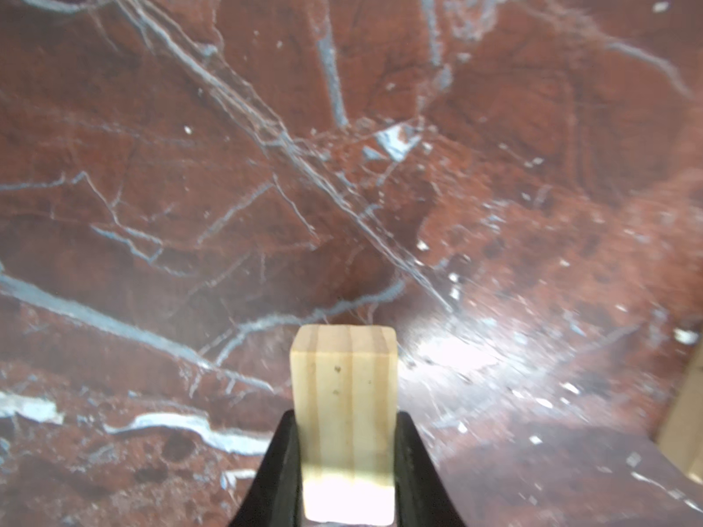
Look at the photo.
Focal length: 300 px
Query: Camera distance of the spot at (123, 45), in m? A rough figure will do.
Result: 0.09 m
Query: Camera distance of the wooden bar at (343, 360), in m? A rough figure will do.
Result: 0.08 m
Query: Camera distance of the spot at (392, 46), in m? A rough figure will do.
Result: 0.09 m
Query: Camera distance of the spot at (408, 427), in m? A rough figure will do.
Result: 0.08 m
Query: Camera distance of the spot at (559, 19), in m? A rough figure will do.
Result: 0.08 m
